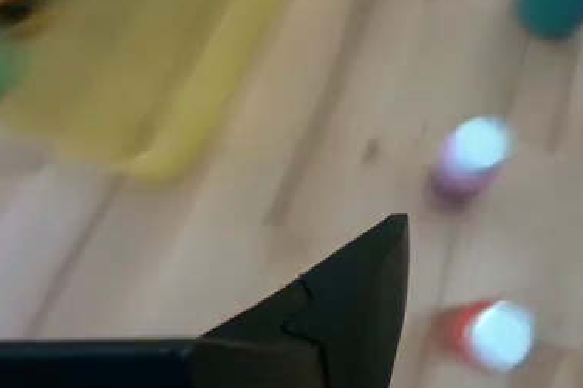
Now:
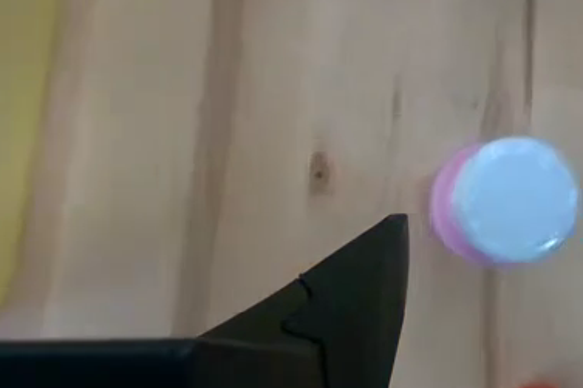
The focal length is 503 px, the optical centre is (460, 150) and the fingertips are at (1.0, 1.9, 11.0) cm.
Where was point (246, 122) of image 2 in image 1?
[339, 115]
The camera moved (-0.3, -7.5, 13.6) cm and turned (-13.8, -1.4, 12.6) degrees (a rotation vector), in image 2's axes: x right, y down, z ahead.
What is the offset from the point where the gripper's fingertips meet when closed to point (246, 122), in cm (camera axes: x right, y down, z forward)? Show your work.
Same point in image 1: (339, 115)
Lens distortion: small
Corrected for the turn = (339, 115) rotated by (13.8, 1.4, -12.6) degrees = (329, 18)
Disparity in y = 18 − 122 = -104 px
Pixels from centre = 18 − 150 = -132 px
Depth = (focal length × move down − pixels from centre × move ahead) / disparity = (503 × (-7.5) − (-132) × 13.6) / (-104) = (-3772.5 − (-1795.2)) / (-104) = -1977.3 / (-104) = 19.0 cm
Right of the camera = (x − centre x) × depth / focal length = (246 − 460) × 19.0 / 503 = -8.1 cm
Down from the camera = (y − centre y) × depth / focal length = (122 − 150) × 19.0 / 503 = -1.1 cm
From the fingertips = (right, down, depth) − fingertips = (-8.1, -1.1, 19.0) − (1.0, 1.9, 11.0) = (-9.1, -3.0, 8.0) cm
Between the fingers? no
